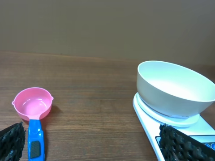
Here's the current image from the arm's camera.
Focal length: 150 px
How far do I shift left or right to line up with the scoop near column 33, row 107? -> 13.6cm left, more or less.
Approach-axis distance from fingertips to the scoop near column 33, row 107, please. -> 19.0cm from the fingertips.
